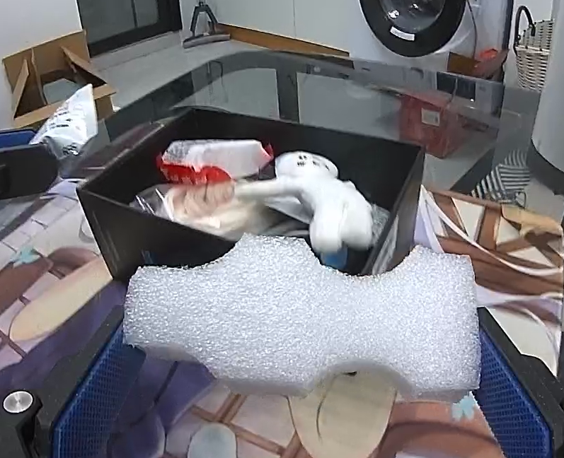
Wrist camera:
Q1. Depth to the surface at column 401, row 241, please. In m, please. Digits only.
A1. 0.243

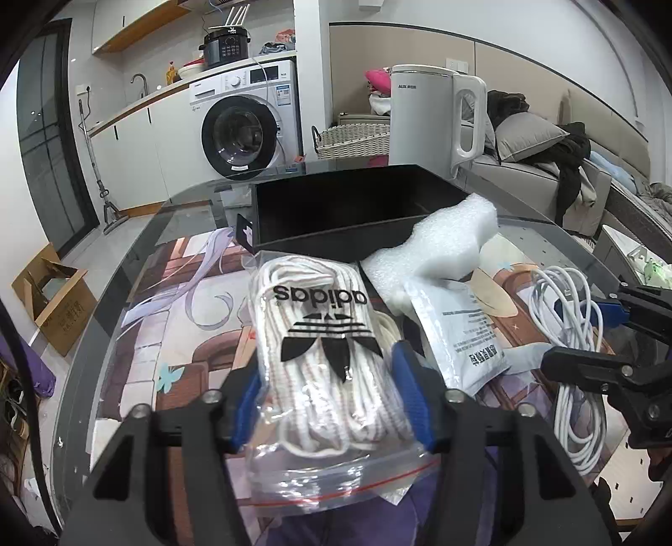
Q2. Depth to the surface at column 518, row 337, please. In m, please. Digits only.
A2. 0.161

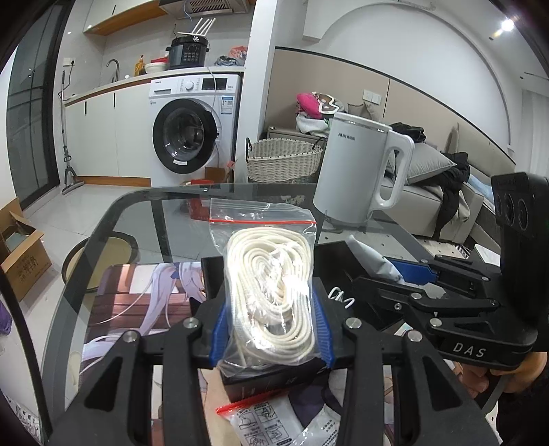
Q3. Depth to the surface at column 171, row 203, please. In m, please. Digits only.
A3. 0.434

